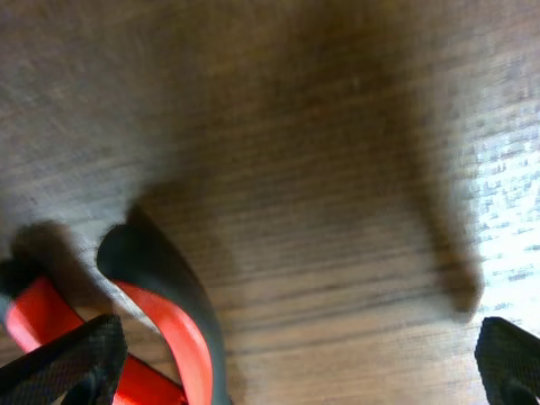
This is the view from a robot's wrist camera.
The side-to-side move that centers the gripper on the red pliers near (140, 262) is 3.6 cm left.
